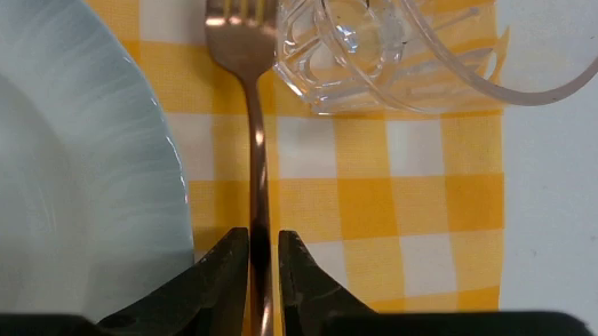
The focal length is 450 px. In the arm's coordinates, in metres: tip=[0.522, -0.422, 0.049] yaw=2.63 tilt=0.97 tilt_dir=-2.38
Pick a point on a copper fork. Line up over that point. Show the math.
Copper fork: pixel (255, 60)
Where the gripper would land: (259, 215)
Error right in the image ≈ -0.002 m
Error up in the image ≈ 0.054 m
Image right, in the arm's axes = (cos(yaw), sin(yaw)) = (cos(2.63), sin(2.63)) = (-0.872, 0.490)
Image up, in the arm's axes = (-sin(yaw), cos(yaw)) = (-0.490, -0.872)
Move = error right × image right + error up × image up = -0.002 × (-0.872, 0.490) + 0.054 × (-0.490, -0.872) = (-0.025, -0.048) m
Target = tip + move = (0.522, -0.422) + (-0.025, -0.048) = (0.497, -0.470) m
Distance to move = √((-0.025)² + (-0.048)²) = 0.054 m
Lined up before moving (within 0.02 m)? 0.054 ≥ 0.02, so no
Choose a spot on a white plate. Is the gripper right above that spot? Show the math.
White plate: pixel (21, 140)
Where the gripper would land: (259, 215)
Error right in the image ≈ -0.072 m
Error up in the image ≈ 0.025 m
Image right, in the arm's axes = (cos(yaw), sin(yaw)) = (cos(2.63), sin(2.63)) = (-0.872, 0.490)
Image up, in the arm's axes = (-sin(yaw), cos(yaw)) = (-0.490, -0.872)
Move = error right × image right + error up × image up = -0.072 × (-0.872, 0.490) + 0.025 × (-0.490, -0.872) = (0.051, -0.057) m
Target = tip + move = (0.522, -0.422) + (0.051, -0.057) = (0.573, -0.479) m
Distance to move = √(0.051² + (-0.057)²) = 0.076 m
Lined up (within 0.02 m)? 0.076 ≥ 0.02, so no
